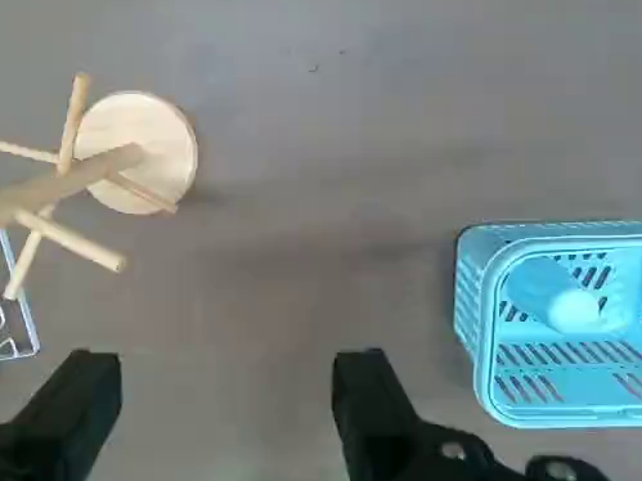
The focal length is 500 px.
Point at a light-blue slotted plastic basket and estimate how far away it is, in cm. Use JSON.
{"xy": [501, 392], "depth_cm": 54.4}
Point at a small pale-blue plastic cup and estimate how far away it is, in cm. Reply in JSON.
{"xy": [556, 296], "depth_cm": 55.3}
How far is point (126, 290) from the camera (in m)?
0.649
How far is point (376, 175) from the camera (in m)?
0.608
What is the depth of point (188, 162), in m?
0.599
